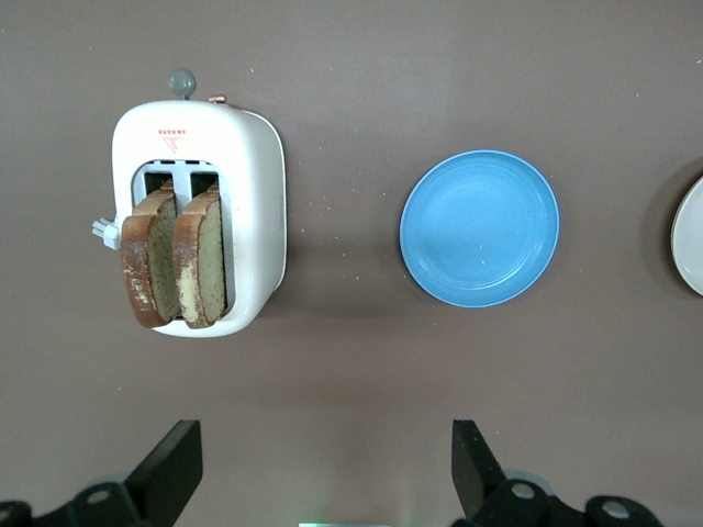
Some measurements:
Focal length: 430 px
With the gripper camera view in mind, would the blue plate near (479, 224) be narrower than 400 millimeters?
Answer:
yes
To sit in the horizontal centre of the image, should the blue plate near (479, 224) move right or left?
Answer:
left
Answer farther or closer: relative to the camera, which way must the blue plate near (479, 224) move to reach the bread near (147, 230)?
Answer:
closer
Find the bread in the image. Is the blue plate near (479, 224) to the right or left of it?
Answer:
right
